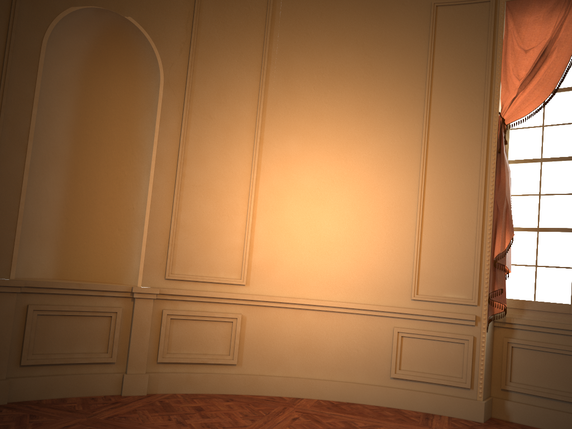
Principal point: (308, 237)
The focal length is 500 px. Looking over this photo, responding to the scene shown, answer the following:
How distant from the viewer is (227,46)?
4567 millimetres

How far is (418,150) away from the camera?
4.60 meters

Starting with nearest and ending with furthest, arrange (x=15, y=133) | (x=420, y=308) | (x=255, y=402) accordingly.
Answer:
(x=15, y=133), (x=255, y=402), (x=420, y=308)

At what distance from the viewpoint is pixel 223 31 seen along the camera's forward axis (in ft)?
15.0

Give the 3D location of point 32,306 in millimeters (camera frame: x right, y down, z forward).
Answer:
(-2065, 519, 3696)

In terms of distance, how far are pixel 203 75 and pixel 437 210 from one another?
245cm

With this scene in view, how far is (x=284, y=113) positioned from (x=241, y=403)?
103 inches

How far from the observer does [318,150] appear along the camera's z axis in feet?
15.3

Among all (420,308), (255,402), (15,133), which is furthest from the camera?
(420,308)

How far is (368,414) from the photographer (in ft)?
13.5

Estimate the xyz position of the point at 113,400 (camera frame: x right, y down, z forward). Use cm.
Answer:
(-153, 128, 387)

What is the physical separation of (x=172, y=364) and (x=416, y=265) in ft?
7.61

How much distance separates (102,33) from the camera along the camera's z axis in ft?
14.2

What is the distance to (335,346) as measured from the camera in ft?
14.9

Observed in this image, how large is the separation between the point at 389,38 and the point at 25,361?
4160 millimetres

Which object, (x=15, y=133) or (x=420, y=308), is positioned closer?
(x=15, y=133)

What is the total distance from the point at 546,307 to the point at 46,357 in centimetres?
406

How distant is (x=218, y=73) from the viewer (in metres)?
4.53

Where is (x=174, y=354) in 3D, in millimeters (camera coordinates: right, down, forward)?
(-1156, 1007, 4264)

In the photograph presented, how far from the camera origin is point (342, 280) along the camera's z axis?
180 inches

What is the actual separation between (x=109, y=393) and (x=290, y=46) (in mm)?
3479

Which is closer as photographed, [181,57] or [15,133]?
[15,133]
